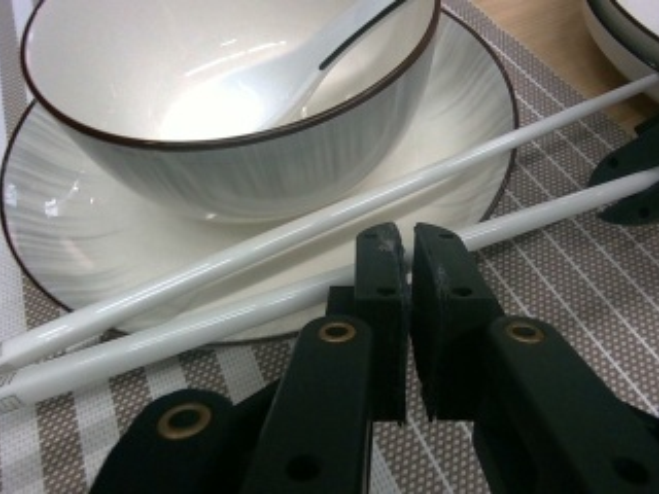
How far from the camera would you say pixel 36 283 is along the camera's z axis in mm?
133

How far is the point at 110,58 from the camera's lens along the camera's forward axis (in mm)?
148

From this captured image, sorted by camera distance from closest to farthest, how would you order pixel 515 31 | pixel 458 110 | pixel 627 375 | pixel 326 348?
pixel 326 348, pixel 627 375, pixel 458 110, pixel 515 31

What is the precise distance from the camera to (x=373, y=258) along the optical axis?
9.0cm

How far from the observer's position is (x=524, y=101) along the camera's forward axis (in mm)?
196

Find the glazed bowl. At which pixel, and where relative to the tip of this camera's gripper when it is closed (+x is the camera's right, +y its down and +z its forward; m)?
[254,171], offset (-0.035, -0.025, -0.006)

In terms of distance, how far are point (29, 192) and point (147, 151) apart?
89mm

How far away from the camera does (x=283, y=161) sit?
105mm

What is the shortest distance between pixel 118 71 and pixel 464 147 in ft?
0.40

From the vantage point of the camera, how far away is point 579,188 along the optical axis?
16.7cm

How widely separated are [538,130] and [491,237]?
6.1 cm

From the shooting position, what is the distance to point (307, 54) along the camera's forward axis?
0.468 feet

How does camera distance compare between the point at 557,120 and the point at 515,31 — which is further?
the point at 515,31

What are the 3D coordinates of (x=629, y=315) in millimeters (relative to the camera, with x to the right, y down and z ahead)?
(98, 23, 138)

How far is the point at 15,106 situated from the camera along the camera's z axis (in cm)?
23.2

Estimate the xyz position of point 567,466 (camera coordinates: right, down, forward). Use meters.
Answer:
(0.026, 0.024, 0.046)

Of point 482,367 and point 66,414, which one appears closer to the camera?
point 482,367

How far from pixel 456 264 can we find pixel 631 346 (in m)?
0.09
